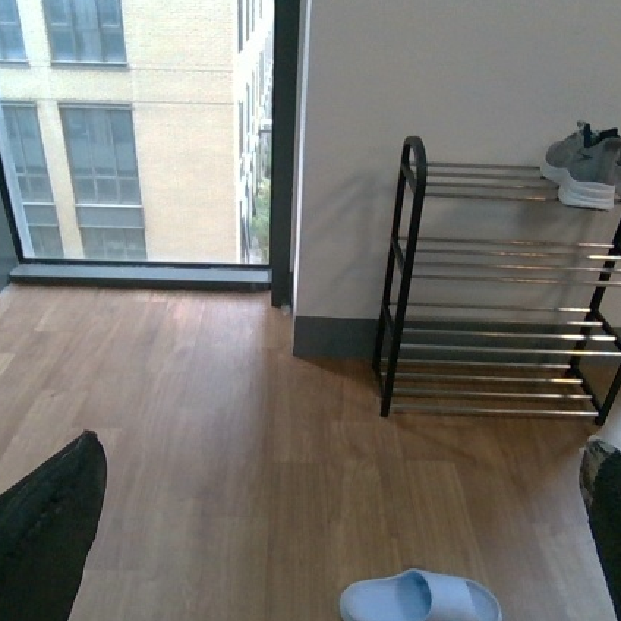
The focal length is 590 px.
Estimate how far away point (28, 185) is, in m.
1.60
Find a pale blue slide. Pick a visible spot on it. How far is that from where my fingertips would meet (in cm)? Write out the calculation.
Where the fingertips would meet: at (335, 452), depth: about 10.2 cm
Pale blue slide: at (418, 604), depth: about 83.2 cm
Ahead = object depth - fingertip depth = 83.2 - 10.2 = 73.0 cm
Right of the fingertips: about 18.3 cm
Down from the fingertips: about 37.3 cm
Straight-line distance = sqrt(ahead^2 + right^2 + down^2) = sqrt(73.0^2 + 18.3^2 + 37.3^2) = 84.0 cm
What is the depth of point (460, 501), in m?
1.01
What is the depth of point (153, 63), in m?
1.42
